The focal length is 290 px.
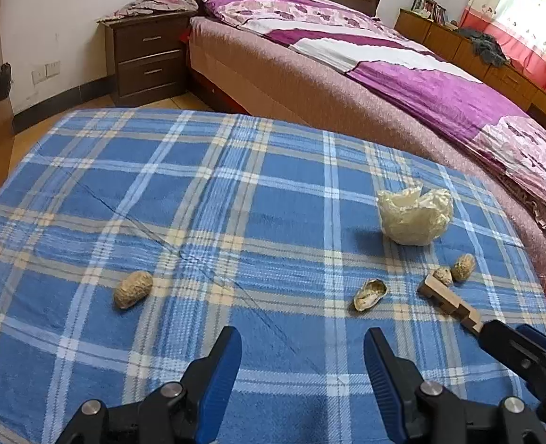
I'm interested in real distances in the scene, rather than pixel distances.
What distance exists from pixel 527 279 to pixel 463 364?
0.17 m

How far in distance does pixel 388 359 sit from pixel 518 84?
3.15 m

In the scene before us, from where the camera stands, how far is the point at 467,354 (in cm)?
15.4

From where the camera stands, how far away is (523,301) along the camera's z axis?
0.645ft

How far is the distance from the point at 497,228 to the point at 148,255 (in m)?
0.35

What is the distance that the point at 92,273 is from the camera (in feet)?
0.51

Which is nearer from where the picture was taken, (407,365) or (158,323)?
(407,365)

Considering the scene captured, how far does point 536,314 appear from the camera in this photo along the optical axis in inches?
7.38

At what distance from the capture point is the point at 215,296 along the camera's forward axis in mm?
161

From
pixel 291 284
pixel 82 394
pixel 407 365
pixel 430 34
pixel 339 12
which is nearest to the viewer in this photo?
pixel 407 365

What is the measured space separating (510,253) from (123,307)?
1.176ft

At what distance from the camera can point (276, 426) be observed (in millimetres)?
117

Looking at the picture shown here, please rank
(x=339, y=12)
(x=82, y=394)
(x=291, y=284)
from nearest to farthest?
(x=82, y=394) < (x=291, y=284) < (x=339, y=12)

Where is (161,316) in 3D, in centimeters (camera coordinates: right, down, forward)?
(-6.3, 5.0, 14.7)

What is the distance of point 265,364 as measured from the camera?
5.45 inches

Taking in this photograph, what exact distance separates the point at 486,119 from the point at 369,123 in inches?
18.60

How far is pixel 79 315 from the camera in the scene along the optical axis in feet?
0.45

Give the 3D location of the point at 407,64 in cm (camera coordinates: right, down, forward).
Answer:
(55.8, -72.0, 104.9)

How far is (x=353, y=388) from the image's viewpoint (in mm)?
135

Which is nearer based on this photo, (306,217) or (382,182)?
(306,217)

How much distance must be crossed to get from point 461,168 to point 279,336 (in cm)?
64.9

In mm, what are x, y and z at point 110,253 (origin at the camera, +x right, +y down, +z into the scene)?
(-107, 17, 168)

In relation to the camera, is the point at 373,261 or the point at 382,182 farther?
the point at 382,182
